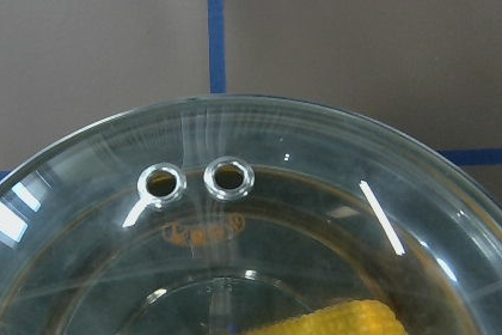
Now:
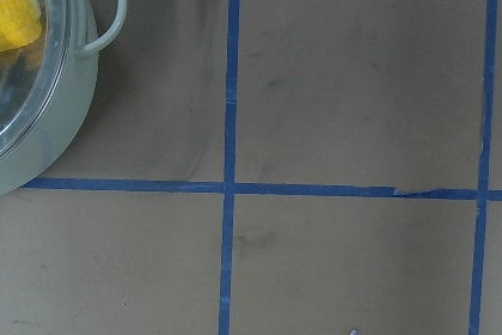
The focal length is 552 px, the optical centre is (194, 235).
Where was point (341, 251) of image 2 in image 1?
out of view
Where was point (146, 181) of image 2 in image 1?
out of view
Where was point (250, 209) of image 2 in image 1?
out of view
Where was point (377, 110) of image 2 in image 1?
out of view
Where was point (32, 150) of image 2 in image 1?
out of view
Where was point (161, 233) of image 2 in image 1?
out of view
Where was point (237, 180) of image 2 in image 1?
out of view
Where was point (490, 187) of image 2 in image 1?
out of view
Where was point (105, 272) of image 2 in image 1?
out of view
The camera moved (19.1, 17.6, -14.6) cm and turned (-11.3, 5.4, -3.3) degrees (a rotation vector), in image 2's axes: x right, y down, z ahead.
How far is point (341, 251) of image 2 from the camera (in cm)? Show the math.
Match in image 1: out of view, so can't triangulate
Depth: about 51.0 cm
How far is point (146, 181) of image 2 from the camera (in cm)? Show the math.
Match in image 1: out of view, so can't triangulate
Depth: about 49.9 cm
